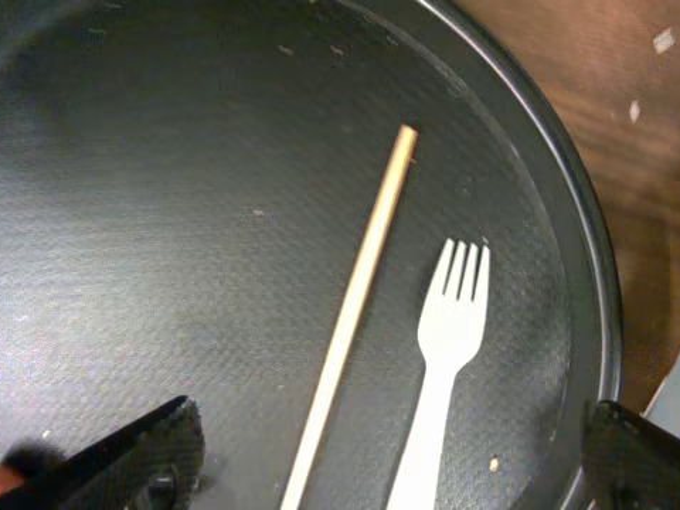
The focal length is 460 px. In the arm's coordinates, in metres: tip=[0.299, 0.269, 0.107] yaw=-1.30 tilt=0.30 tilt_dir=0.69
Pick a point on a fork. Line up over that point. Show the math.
Fork: at (452, 318)
Where the gripper would land: (427, 295)
Offset right in the image ≈ 0.011 m
Offset up in the image ≈ -0.009 m
Image right, in the arm's axes = (cos(yaw), sin(yaw)) = (cos(-1.30), sin(-1.30)) = (0.267, -0.964)
Image up, in the arm's axes = (-sin(yaw), cos(yaw)) = (0.964, 0.267)
Move = offset right × image right + offset up × image up = 0.011 × (0.267, -0.964) + (-0.009) × (0.964, 0.267) = (-0.006, -0.013) m
Goal = tip + move = (0.299, 0.269) + (-0.006, -0.013) = (0.293, 0.256) m
Distance to move = √((-0.006)² + (-0.013)²) = 0.014 m
Lined up to begin with (within 0.02 m)? 0.014 < 0.02, so yes
